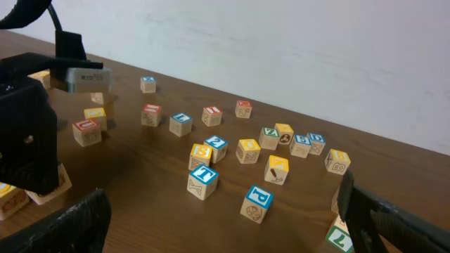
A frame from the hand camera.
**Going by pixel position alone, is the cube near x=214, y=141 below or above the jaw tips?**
above

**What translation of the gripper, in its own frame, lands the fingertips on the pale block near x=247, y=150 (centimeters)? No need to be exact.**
right 4 centimeters, down 12 centimeters and forward 25 centimeters

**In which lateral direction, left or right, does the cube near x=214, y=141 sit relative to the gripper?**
left

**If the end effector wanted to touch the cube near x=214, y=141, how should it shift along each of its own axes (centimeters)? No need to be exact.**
left 1 centimeter, down 11 centimeters and forward 26 centimeters

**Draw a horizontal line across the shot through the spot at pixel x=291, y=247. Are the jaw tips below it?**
no

